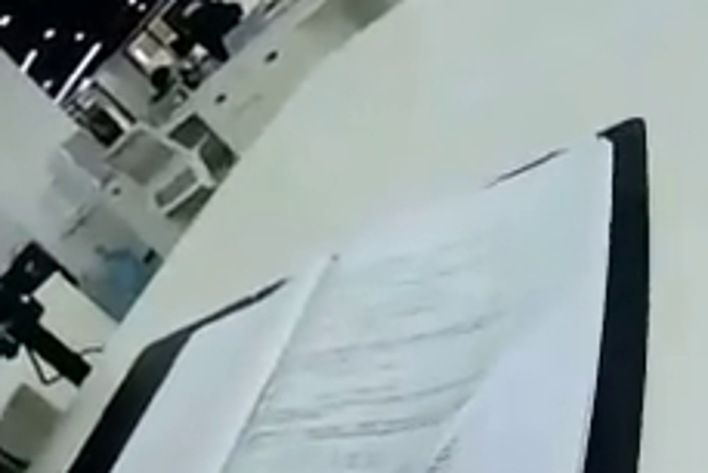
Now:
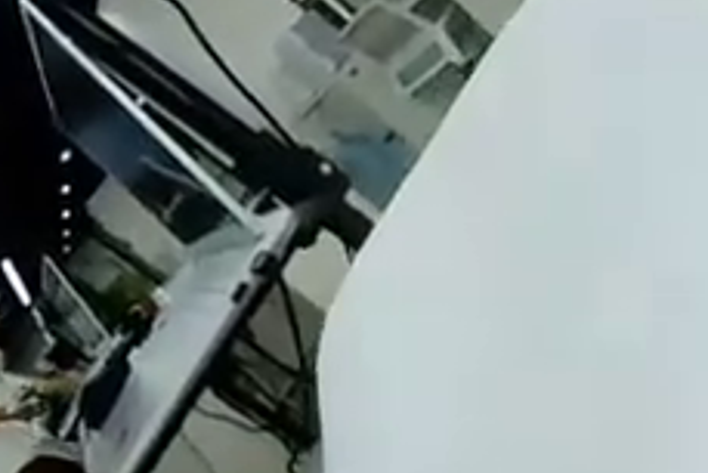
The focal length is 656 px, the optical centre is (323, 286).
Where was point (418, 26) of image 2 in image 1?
[176, 151]
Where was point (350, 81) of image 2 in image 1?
[113, 200]
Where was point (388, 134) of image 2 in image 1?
[147, 252]
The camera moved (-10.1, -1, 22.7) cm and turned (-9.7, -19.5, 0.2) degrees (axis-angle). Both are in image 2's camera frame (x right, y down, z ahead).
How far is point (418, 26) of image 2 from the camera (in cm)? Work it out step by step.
Match in image 1: (176, 151)
Lens distortion: too large to triangulate
Depth ≈ 295.3 cm
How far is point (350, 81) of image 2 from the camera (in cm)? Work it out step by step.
Match in image 1: (113, 200)
Lens distortion: too large to triangulate
Depth ≈ 353.1 cm
